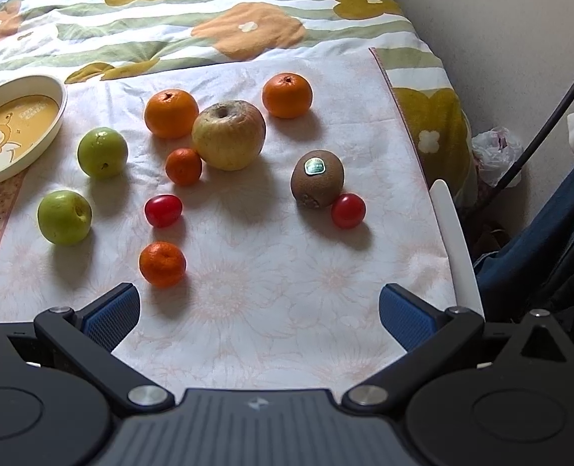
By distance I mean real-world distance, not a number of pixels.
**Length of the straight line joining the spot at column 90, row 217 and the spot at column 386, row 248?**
27cm.

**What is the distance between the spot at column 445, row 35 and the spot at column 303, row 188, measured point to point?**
95cm.

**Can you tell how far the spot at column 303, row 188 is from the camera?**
34cm.

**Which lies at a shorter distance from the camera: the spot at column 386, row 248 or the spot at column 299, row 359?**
The spot at column 299, row 359.

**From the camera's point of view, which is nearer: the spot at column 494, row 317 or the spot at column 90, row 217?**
The spot at column 90, row 217.

